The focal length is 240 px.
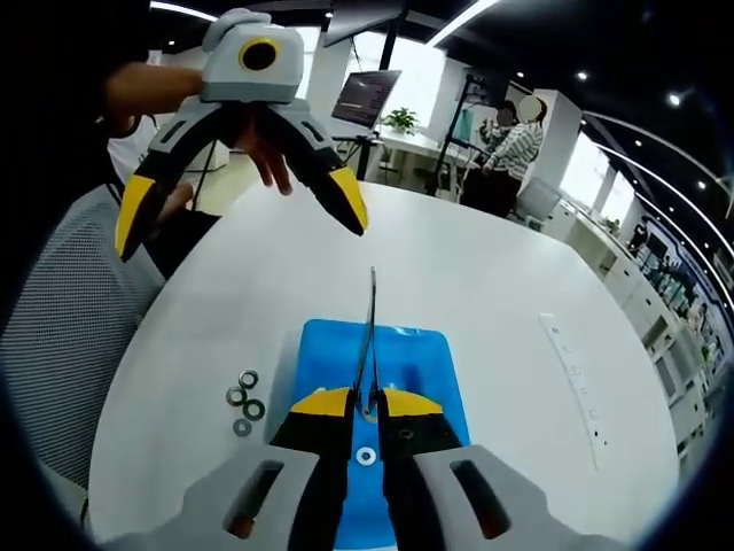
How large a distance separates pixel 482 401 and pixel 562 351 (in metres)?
0.21

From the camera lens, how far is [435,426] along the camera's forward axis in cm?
7.2

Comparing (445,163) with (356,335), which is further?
(445,163)

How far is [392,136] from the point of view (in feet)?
6.60

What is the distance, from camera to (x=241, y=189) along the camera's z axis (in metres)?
2.15

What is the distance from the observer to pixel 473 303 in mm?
332

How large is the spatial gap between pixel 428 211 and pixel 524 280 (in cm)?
28.1

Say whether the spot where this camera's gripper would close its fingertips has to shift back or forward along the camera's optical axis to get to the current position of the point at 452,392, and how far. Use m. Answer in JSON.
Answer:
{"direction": "forward", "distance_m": 0.040}

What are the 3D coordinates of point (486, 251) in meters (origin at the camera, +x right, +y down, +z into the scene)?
(0.254, -0.061, 0.478)

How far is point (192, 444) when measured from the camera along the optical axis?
121 mm

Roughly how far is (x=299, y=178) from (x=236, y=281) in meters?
0.17

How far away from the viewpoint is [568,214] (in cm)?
210.8

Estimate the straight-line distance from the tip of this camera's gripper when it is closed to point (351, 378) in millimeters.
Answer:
89

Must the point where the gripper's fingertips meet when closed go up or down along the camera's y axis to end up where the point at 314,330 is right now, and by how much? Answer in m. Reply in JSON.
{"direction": "up", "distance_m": 0.022}

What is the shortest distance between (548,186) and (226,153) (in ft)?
12.84

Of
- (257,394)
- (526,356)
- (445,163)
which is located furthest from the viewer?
(445,163)

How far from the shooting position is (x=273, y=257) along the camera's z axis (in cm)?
31.8

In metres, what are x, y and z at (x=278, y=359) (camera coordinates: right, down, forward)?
(-0.085, 0.074, 0.208)

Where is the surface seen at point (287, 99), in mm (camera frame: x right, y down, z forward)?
(-63, -140, 142)

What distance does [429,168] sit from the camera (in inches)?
96.83

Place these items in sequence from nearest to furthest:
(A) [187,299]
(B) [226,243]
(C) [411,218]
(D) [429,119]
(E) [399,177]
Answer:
(A) [187,299] < (B) [226,243] < (C) [411,218] < (E) [399,177] < (D) [429,119]

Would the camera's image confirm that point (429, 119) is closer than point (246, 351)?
No

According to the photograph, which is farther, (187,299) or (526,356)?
(526,356)

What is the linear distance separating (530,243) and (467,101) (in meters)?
1.45

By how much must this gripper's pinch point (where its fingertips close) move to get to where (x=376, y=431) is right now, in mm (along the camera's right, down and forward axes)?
(2, 63, 48)

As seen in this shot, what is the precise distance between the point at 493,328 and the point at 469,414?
0.466ft

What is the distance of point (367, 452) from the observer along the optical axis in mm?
156
